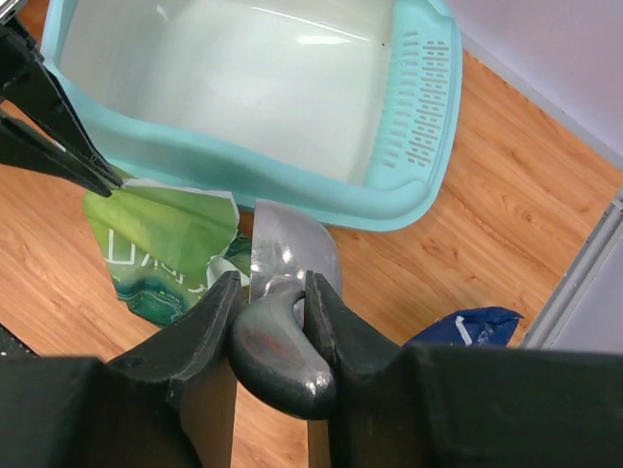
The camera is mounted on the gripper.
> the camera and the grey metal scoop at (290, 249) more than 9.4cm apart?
Yes
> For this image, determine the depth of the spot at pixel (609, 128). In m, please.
0.657m
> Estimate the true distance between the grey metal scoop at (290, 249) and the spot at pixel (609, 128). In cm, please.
68.6cm
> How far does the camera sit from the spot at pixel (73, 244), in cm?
50.4cm
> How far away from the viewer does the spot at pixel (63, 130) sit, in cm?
20.6cm
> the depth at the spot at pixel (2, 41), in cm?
15.7cm
